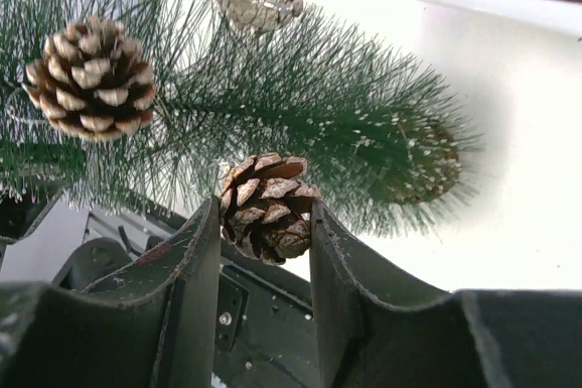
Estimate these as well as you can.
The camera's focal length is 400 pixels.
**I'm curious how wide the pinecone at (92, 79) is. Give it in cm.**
3.5cm

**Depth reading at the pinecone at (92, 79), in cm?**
11.7cm

